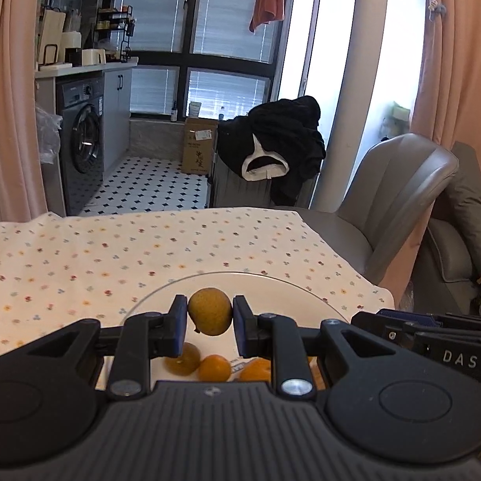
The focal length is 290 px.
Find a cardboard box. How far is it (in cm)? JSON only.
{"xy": [198, 147], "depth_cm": 230.4}
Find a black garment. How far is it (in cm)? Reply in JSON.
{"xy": [277, 136], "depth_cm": 102.7}
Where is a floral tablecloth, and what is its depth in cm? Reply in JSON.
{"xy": [65, 253], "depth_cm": 31.8}
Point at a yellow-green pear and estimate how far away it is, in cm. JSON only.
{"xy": [210, 311], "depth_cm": 12.9}
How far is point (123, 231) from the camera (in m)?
0.376
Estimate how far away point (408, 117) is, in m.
0.937
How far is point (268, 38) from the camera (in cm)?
209.9
